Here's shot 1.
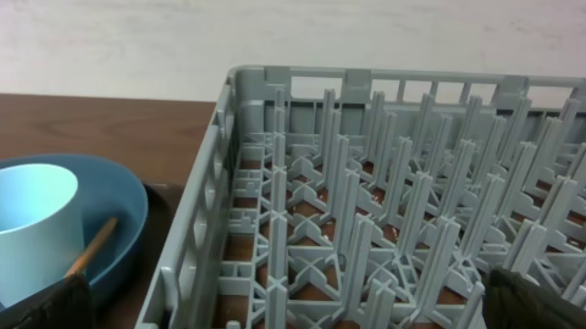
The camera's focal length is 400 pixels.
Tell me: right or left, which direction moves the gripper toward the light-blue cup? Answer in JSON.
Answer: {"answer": "left"}
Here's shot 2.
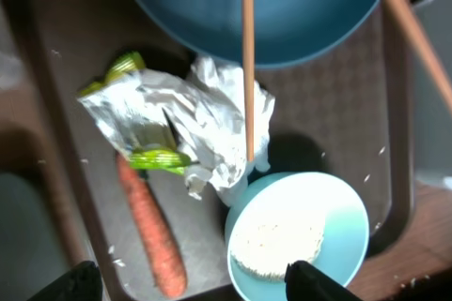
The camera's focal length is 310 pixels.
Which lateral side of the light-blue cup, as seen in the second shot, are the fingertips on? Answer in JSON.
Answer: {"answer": "left"}
